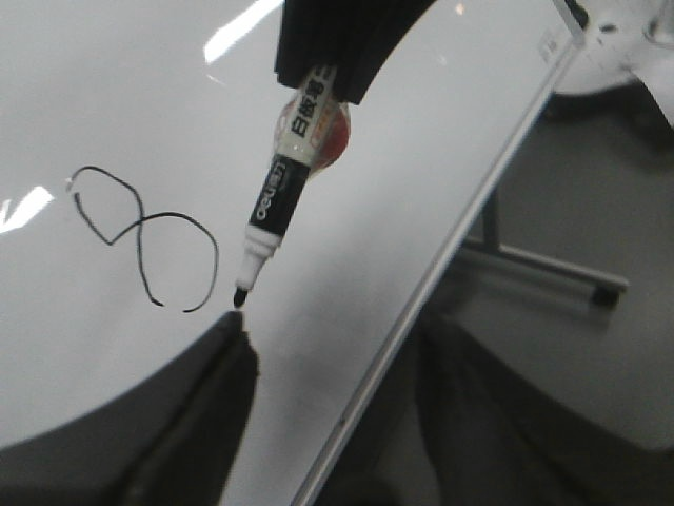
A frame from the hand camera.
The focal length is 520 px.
Measure the point at (580, 453) to the point at (497, 364), straight line. Give it in centimeters.
Answer: My estimate is 2.8 centimetres.
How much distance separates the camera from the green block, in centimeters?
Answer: I can't answer that: there isn't a green block in the photo.
Who's closer to the camera, the black-and-white marker or the point at (474, 409)?
Answer: That would be the point at (474, 409).
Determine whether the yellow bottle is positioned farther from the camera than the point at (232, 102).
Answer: I can't see the yellow bottle here.
